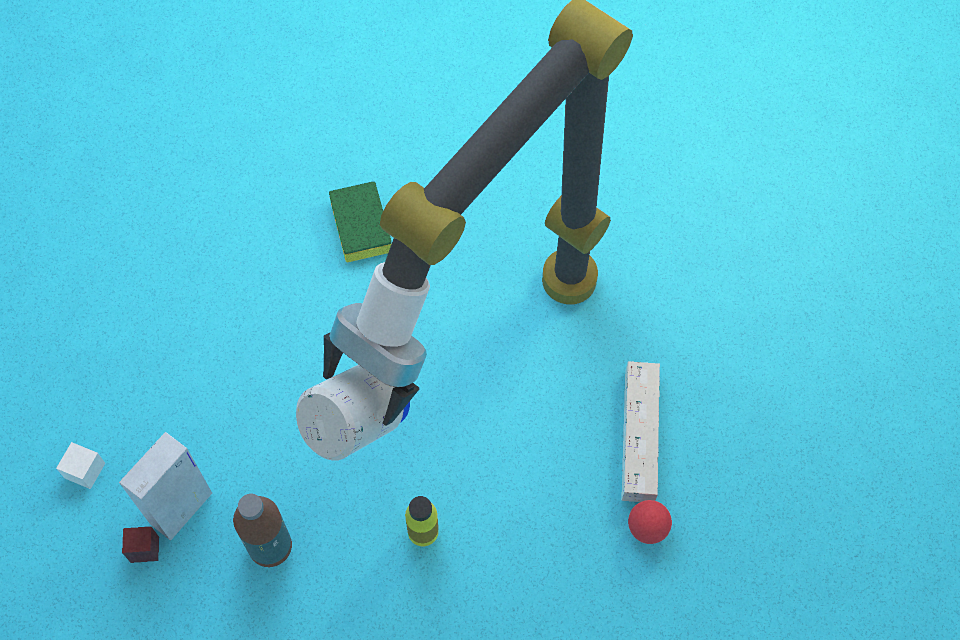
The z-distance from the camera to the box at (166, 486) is 1.6 m.
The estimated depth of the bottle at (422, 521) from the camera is 1.7 m.
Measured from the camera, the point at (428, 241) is 1.3 m away.
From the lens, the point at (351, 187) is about 2.0 m away.
